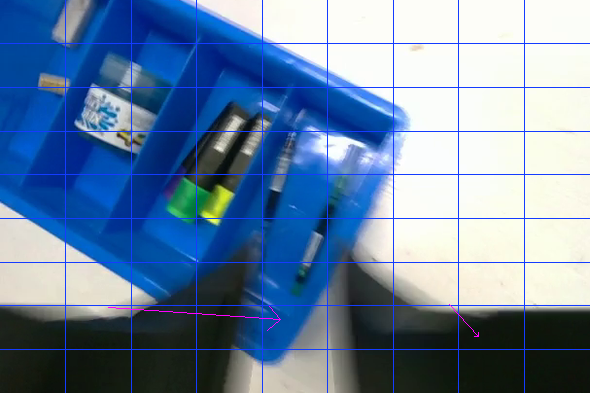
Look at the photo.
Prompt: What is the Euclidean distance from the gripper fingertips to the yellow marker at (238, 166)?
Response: 19.7 cm

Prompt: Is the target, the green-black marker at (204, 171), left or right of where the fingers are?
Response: Left

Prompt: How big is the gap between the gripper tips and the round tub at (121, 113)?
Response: 22.1 cm

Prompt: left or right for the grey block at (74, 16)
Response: Left

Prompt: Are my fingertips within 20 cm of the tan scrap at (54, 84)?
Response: Nope

